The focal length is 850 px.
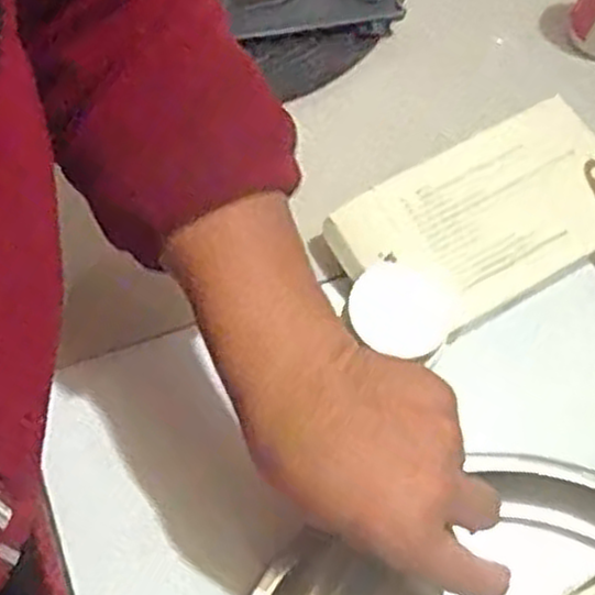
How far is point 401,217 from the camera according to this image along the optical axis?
48.5cm

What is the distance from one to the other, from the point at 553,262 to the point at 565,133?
82mm

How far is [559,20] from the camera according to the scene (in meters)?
0.589

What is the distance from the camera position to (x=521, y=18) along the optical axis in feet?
1.971

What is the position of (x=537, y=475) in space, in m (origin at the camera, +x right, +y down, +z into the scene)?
(0.127, 0.095, 0.455)

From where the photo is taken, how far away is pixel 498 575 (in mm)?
361

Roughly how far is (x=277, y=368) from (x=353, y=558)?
0.483 ft

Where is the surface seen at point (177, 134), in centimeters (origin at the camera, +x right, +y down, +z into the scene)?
(-4.6, -6.2, 32.4)

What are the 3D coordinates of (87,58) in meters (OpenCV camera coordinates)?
(-0.075, -0.085, 0.302)

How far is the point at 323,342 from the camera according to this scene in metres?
0.339

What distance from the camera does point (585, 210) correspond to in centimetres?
50.1

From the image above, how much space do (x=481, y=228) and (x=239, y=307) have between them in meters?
0.205

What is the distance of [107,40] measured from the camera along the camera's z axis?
30.3 cm

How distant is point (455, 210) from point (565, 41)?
0.606 ft

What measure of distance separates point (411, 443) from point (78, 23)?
19.7 cm

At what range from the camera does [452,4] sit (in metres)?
0.604

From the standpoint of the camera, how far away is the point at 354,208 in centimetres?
49.0
